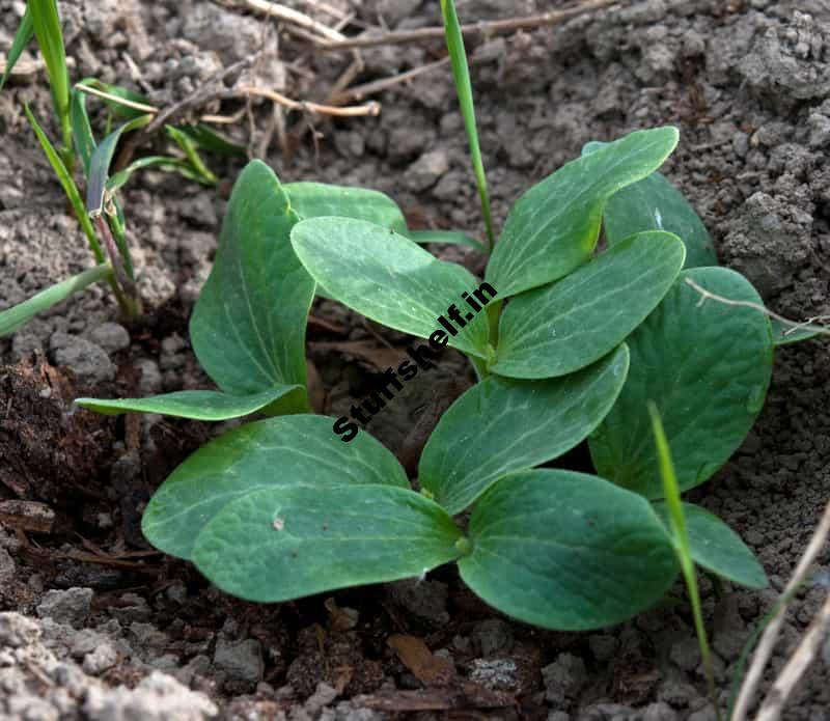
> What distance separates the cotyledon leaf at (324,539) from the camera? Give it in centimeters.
27.5
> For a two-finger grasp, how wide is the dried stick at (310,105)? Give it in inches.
0.1
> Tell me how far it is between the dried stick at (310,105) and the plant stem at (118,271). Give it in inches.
2.8
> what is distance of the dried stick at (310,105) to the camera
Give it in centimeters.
38.3
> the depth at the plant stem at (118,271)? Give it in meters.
0.345
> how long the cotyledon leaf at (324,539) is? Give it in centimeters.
4.9
